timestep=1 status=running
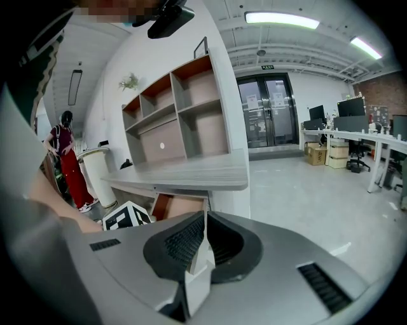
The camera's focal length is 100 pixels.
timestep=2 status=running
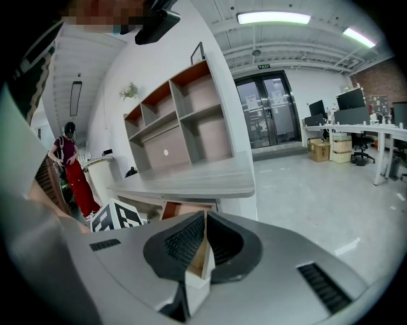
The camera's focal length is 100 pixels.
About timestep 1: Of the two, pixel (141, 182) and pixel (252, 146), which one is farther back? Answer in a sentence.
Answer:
The farther one is pixel (252, 146).
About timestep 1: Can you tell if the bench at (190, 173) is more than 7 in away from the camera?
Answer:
yes
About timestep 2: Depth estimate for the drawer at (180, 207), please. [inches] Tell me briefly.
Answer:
13.9 in, roughly.
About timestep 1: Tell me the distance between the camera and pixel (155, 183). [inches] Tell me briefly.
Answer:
Somewhere near 9.3 in.
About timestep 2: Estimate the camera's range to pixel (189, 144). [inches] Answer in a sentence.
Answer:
It's 22.9 in away.
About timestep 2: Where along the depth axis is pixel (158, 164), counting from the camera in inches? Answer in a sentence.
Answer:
The depth is 34.0 in.
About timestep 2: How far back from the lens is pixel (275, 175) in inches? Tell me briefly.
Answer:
Estimated at 63.2 in.
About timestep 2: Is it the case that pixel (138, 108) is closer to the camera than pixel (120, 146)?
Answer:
yes
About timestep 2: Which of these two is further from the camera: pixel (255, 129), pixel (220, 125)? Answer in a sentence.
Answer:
Pixel (255, 129) is further.
